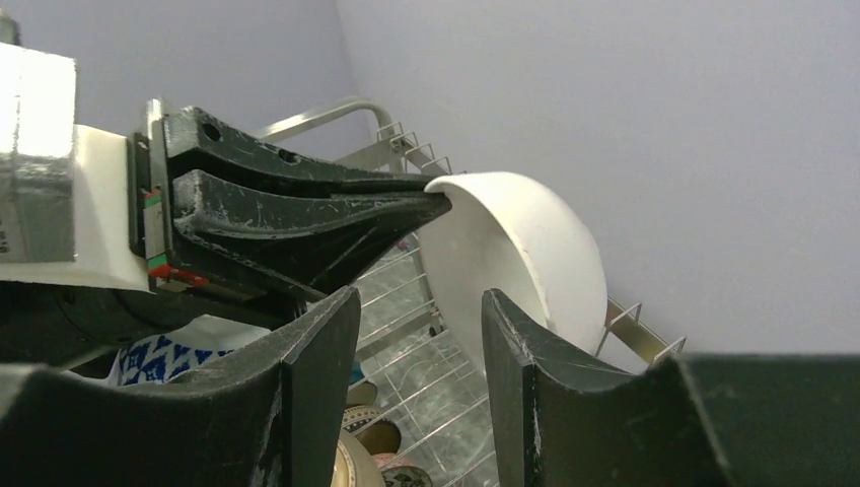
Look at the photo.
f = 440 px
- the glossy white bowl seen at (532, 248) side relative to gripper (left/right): right
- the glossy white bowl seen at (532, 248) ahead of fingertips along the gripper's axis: 1.9cm
